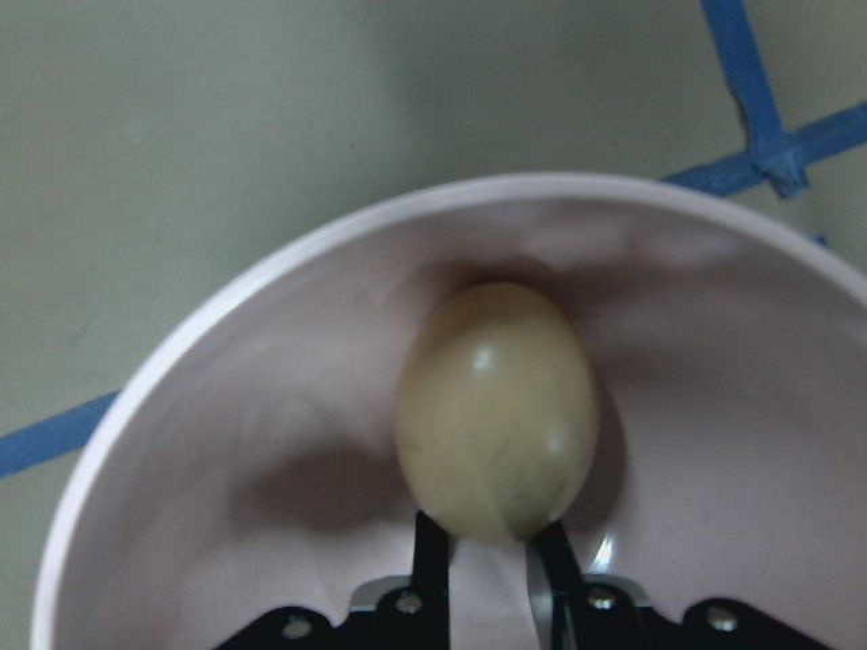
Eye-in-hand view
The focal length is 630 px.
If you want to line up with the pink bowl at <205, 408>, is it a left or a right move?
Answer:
Left.
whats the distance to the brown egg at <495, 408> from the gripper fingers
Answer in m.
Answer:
0.04 m.
